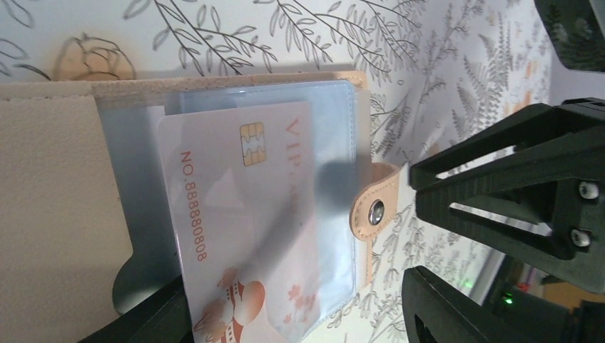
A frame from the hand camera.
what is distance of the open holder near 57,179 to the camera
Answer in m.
approx. 0.063 m
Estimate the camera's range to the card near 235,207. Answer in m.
approx. 0.082 m
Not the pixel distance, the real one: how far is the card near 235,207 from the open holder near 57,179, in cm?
approx. 3.9 cm
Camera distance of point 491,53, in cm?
approx. 24.5 cm
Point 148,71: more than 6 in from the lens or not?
no
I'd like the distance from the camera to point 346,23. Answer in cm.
approx. 12.6 cm
